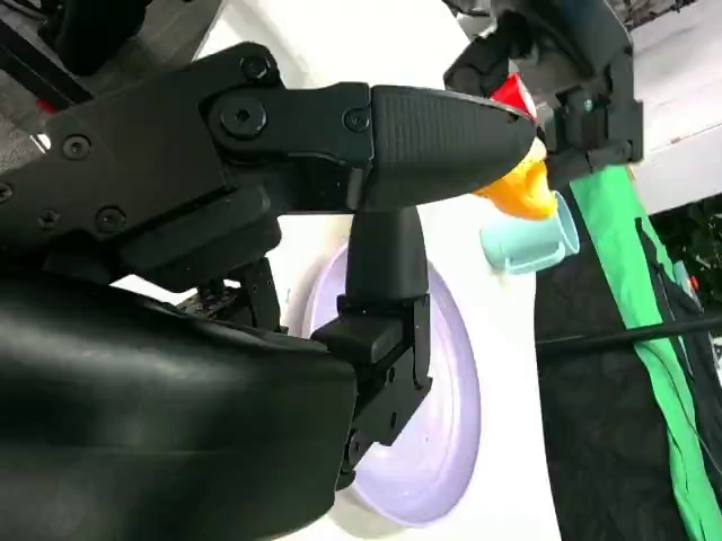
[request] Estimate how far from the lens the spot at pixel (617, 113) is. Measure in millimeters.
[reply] About 190 mm
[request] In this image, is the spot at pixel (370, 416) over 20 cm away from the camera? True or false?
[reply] False
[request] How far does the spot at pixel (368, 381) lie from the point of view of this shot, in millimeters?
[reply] About 103 mm
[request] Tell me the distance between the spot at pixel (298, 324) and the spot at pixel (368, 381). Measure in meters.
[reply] About 0.171 m
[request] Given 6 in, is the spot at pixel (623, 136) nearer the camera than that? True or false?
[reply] False
